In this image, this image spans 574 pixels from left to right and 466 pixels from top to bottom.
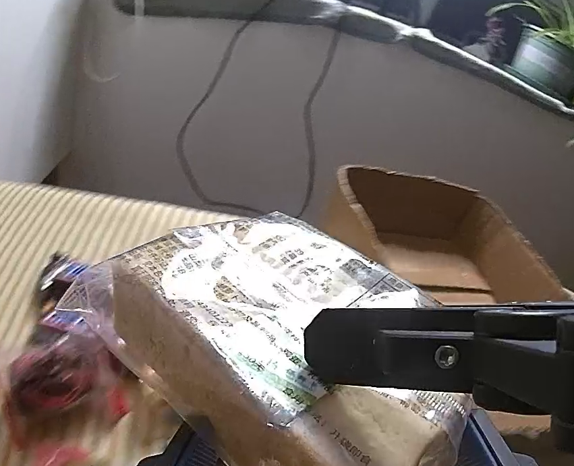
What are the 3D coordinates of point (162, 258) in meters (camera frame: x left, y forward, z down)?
(0.035, 0.115, 0.006)

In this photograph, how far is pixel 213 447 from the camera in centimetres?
9.0

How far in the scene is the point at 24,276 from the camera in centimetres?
24.5

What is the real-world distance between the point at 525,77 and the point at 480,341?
2.471 feet

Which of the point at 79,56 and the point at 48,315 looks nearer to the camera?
the point at 48,315

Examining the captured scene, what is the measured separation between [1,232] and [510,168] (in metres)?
0.743

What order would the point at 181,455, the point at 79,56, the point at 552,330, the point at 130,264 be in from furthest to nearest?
the point at 79,56, the point at 130,264, the point at 181,455, the point at 552,330

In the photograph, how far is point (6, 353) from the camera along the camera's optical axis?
0.562ft

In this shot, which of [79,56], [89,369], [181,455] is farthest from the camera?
[79,56]

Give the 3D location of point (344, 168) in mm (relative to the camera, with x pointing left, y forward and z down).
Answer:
(-47, 348, -55)

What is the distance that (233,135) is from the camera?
0.628 metres

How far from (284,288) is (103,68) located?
59.4 cm

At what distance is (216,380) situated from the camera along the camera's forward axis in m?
0.088

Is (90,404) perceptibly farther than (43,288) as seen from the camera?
No

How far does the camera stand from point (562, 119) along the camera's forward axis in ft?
1.983

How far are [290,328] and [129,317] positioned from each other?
0.044 meters

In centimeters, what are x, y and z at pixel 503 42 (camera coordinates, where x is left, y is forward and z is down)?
(-67.1, 112.7, -66.2)

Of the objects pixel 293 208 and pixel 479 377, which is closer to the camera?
pixel 479 377

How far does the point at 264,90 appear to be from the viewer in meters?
0.592

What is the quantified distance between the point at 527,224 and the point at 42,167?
0.869 meters

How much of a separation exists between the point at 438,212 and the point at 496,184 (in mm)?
365

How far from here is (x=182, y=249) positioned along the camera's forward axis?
0.121 m

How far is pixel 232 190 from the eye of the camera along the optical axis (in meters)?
0.680
